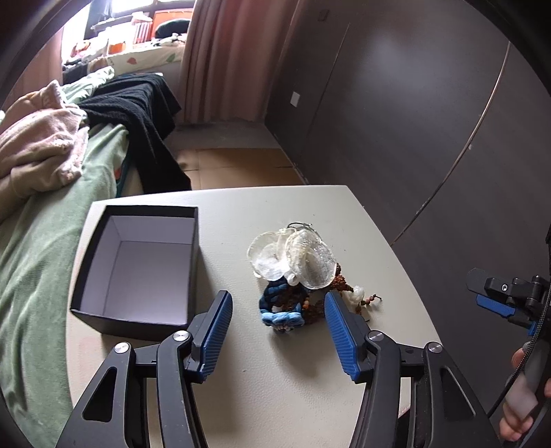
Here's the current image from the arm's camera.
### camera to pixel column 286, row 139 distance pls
1260 mm

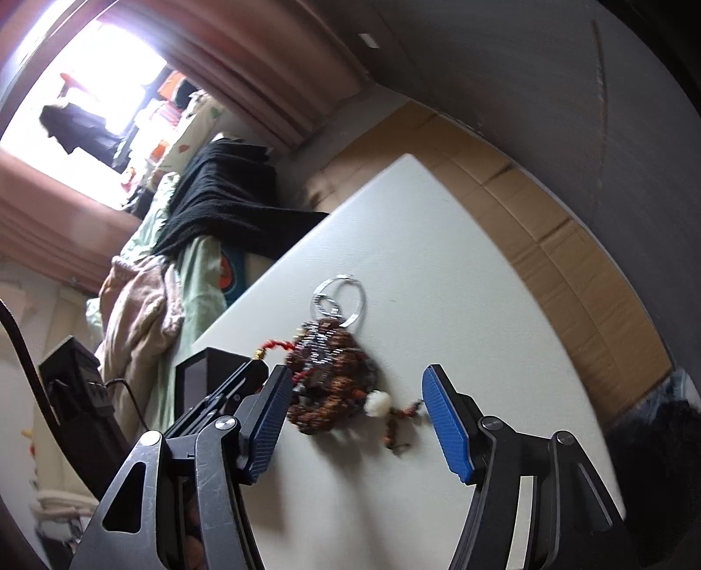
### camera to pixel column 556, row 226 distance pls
504 mm

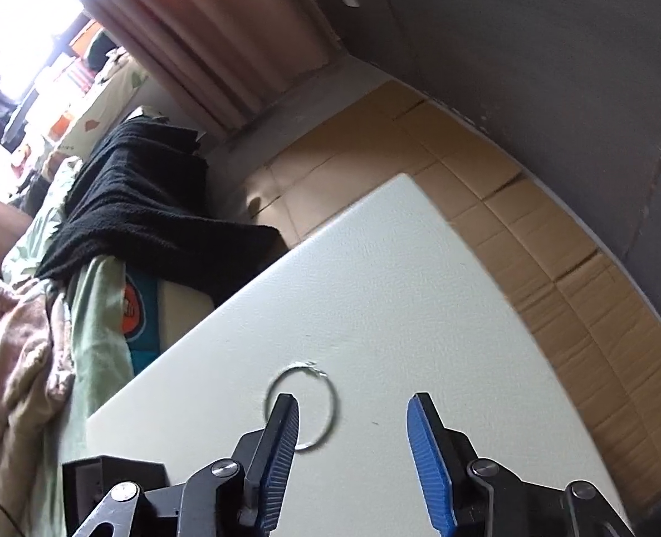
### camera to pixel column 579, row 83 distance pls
342 mm

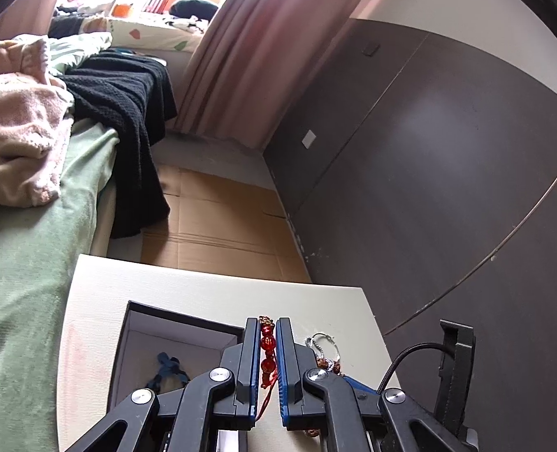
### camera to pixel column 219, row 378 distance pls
73 mm

